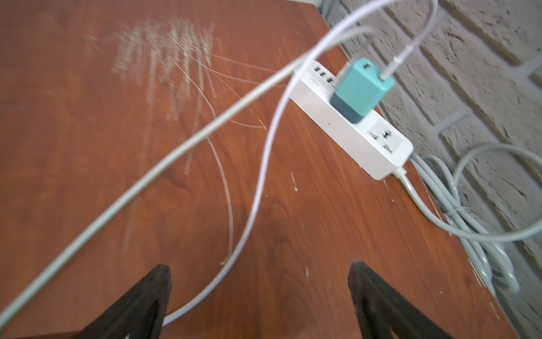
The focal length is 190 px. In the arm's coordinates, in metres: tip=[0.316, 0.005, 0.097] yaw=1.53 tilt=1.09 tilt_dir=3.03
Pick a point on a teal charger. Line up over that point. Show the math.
Teal charger: pixel (360, 90)
Where the gripper would land: (251, 289)
Offset right in the image ≈ 0.100 m
Offset up in the image ≈ 0.158 m
Image right, in the arm's axes = (cos(yaw), sin(yaw)) = (cos(1.53), sin(1.53)) = (0.041, 0.999)
Image up, in the arm's axes = (-sin(yaw), cos(yaw)) = (-0.999, 0.041)
Move = offset right × image right + offset up × image up = 0.100 × (0.041, 0.999) + 0.158 × (-0.999, 0.041) = (-0.154, 0.106) m
Target = tip + move = (0.316, 0.005) + (-0.154, 0.106) = (0.162, 0.111) m
Length of the move = √((-0.154)² + 0.106²) = 0.187 m
Already lined up (within 0.02 m)? 0.187 ≥ 0.02, so no
